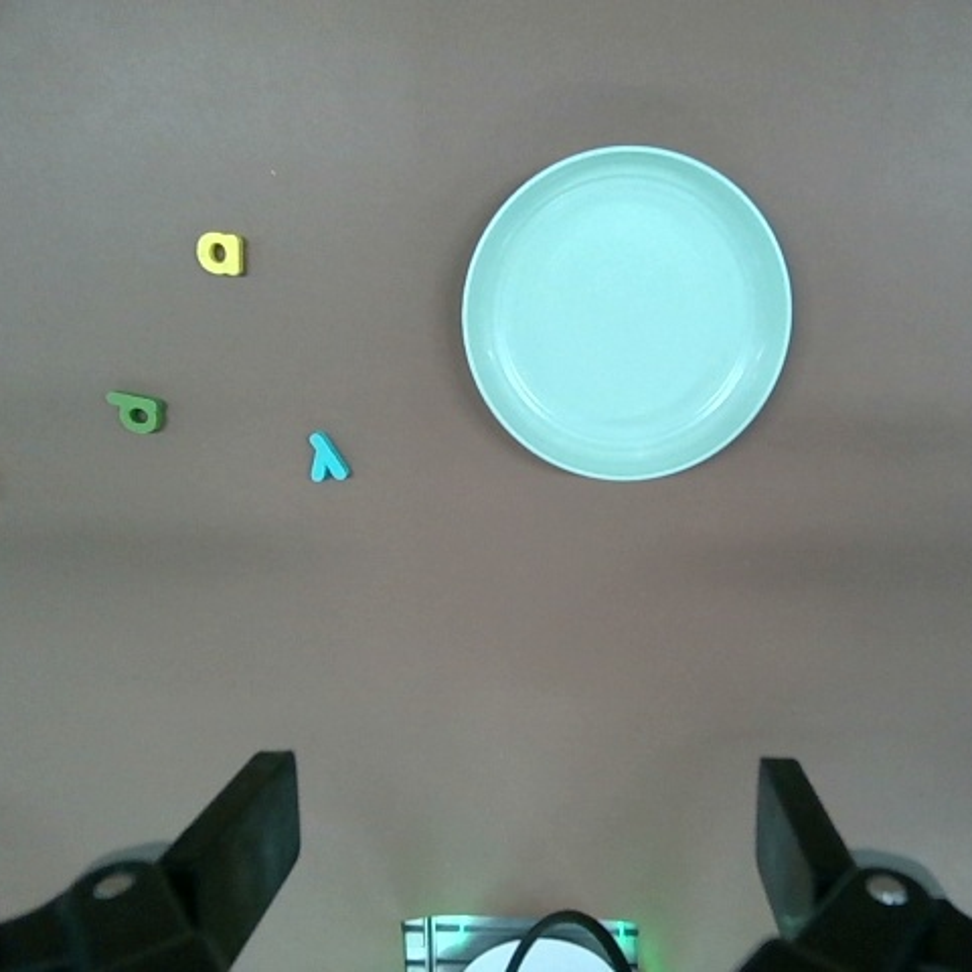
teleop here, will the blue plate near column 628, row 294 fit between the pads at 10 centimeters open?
No.
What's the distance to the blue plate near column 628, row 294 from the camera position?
48.8 centimeters or so.
